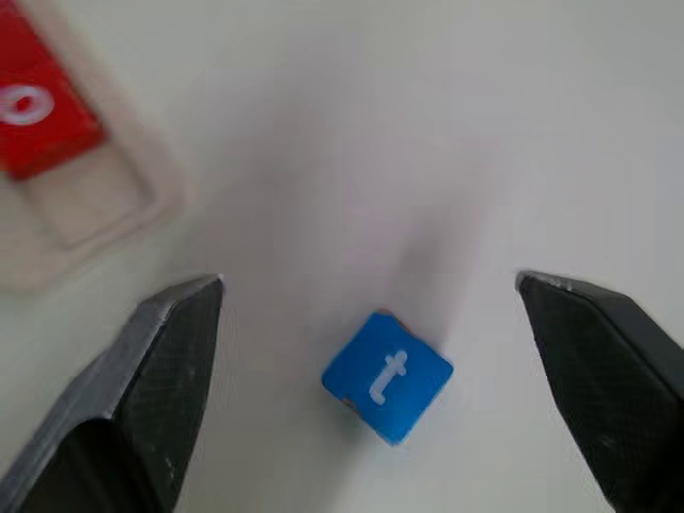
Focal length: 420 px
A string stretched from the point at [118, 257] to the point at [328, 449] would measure 91 millimetres.
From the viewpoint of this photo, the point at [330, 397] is 131 millimetres away.
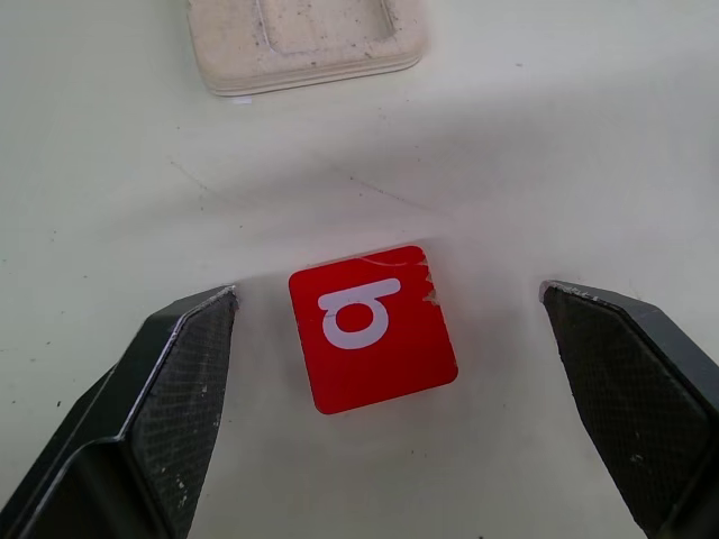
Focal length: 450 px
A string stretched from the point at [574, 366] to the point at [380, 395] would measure 39 millimetres.
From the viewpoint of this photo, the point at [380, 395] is 95 millimetres away.
